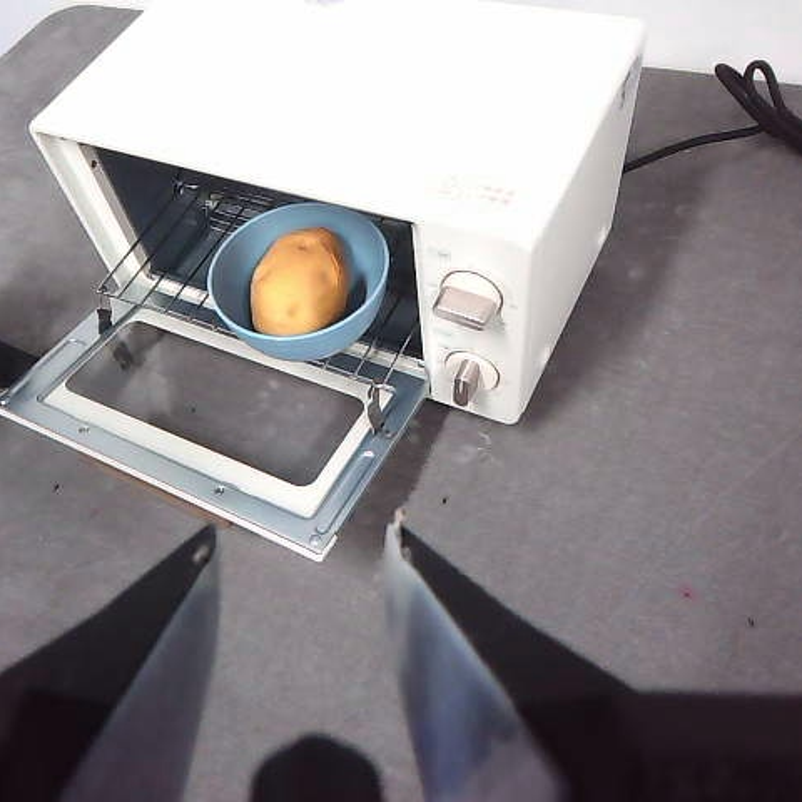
<question>In this photo, is the blue bowl at (233, 266) on the left or the right side of the gripper?
A. left B. right</question>
<answer>A.</answer>
<question>What should the robot do to move the potato at (299, 284) to where the blue bowl at (233, 266) is? Give the distances along the camera's left/right, up/down and forward/back.
A. left by 46 millimeters, then up by 18 millimeters, then forward by 35 millimeters B. right by 46 millimeters, then up by 18 millimeters, then forward by 35 millimeters</question>
<answer>A.</answer>
